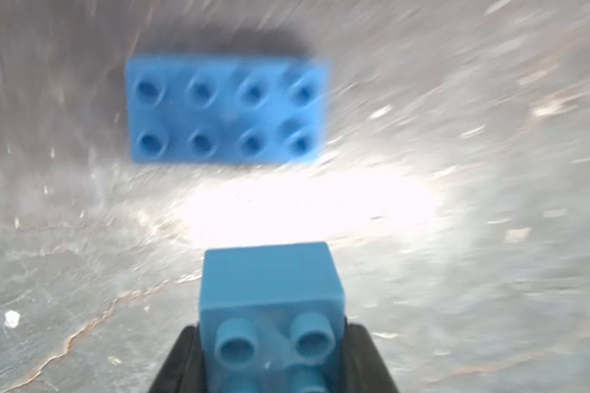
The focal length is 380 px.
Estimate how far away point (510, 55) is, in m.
0.149
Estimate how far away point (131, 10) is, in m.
0.130
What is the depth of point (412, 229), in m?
0.166
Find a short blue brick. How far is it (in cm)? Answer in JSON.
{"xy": [272, 300], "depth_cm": 8.1}
